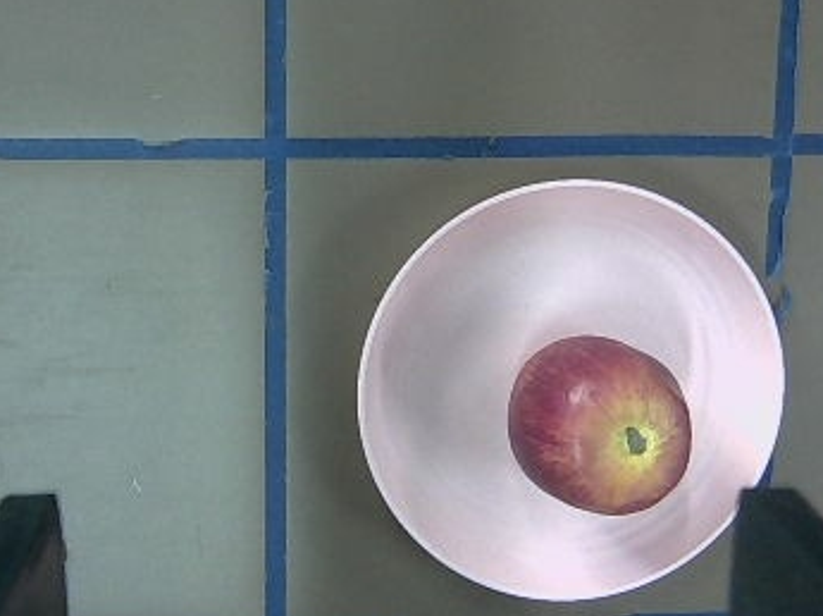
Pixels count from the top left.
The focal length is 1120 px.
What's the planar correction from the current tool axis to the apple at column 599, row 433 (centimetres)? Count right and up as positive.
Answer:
[10.0, -10.0]
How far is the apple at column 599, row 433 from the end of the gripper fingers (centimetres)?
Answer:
32.6
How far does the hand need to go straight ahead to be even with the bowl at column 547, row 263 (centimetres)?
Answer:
36.3
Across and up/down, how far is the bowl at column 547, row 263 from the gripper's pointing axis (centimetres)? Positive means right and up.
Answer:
[8.9, -4.3]
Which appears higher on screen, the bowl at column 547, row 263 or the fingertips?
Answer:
the bowl at column 547, row 263
